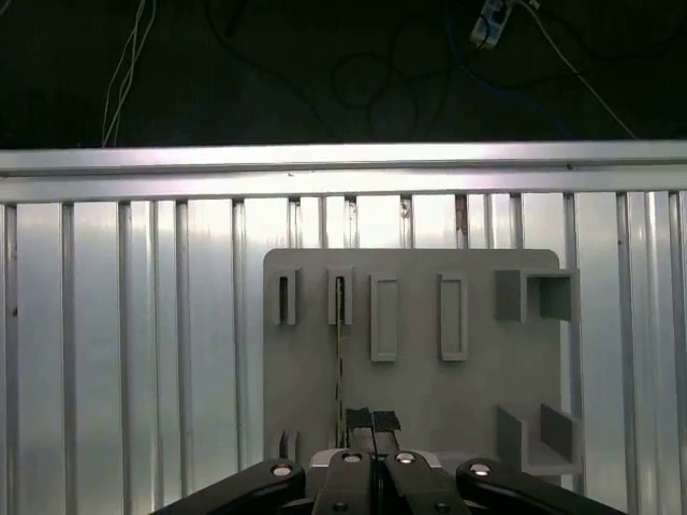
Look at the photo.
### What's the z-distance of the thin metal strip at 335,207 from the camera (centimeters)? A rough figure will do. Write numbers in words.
Thirty centimetres

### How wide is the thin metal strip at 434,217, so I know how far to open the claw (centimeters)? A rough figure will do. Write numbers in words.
Three centimetres

